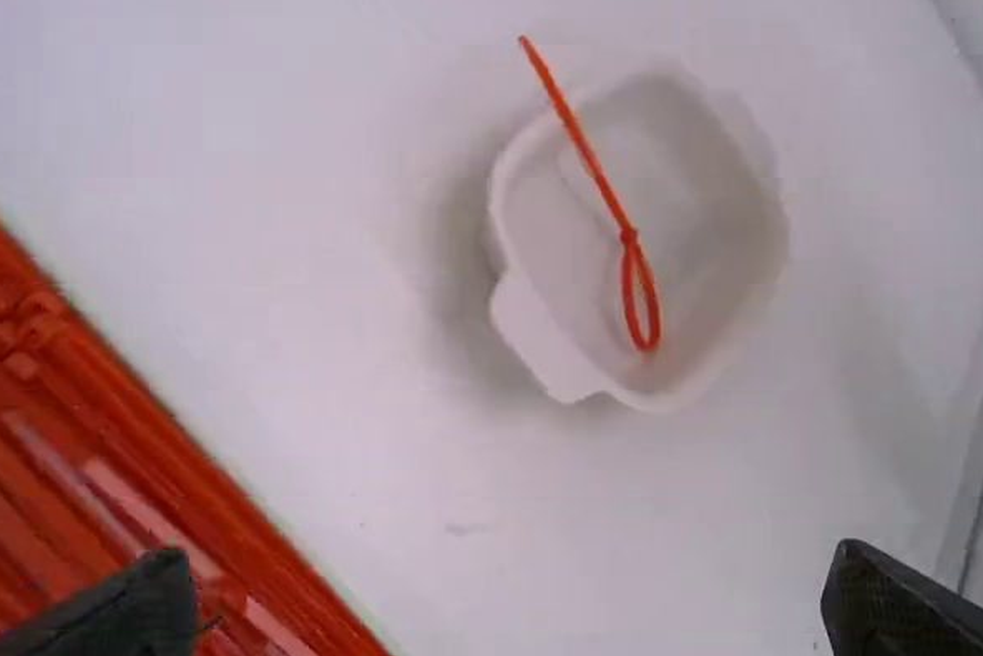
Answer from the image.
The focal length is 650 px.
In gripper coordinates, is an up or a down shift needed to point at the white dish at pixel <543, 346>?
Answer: Down
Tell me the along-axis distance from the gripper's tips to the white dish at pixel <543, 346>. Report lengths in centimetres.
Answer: Approximately 16.3 cm
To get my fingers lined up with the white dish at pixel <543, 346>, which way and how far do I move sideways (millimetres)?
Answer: Right: 13 mm
